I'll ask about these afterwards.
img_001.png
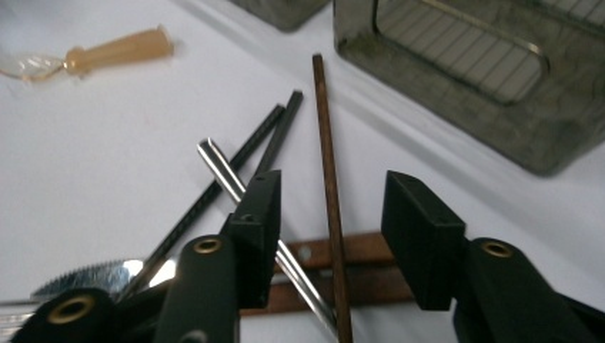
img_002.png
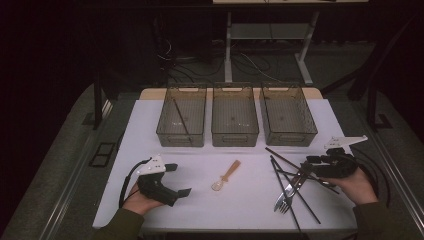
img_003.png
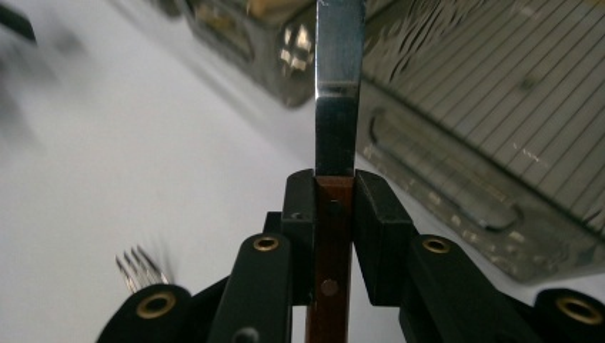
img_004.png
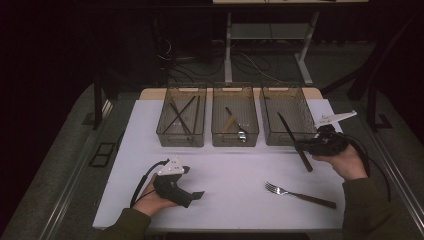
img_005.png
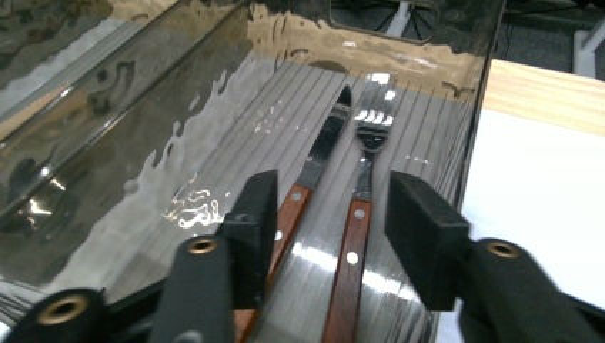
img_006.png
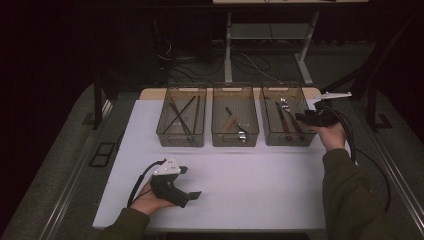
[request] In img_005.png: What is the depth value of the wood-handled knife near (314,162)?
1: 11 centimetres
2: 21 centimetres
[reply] 2
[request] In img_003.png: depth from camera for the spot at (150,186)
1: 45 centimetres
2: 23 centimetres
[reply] 2
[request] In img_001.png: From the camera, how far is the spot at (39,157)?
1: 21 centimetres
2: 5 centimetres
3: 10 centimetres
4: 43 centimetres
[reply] 1
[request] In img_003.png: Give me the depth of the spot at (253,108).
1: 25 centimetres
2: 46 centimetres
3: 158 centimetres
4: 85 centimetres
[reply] 1
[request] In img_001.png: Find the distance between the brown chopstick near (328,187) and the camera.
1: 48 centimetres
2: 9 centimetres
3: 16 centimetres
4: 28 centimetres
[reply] 3
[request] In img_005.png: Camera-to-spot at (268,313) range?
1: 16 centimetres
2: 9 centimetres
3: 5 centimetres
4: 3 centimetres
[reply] 1
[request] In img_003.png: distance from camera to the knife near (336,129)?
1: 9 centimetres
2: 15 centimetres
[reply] 1
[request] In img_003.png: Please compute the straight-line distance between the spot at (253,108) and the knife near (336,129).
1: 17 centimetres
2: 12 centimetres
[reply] 1
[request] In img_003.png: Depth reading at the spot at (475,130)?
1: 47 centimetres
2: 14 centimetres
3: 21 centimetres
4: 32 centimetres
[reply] 3
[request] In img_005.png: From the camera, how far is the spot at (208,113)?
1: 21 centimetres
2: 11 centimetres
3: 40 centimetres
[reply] 1
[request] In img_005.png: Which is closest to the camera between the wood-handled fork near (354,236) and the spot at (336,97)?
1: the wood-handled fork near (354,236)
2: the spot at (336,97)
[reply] 1
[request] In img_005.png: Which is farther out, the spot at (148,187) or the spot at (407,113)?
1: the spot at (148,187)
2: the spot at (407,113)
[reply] 2
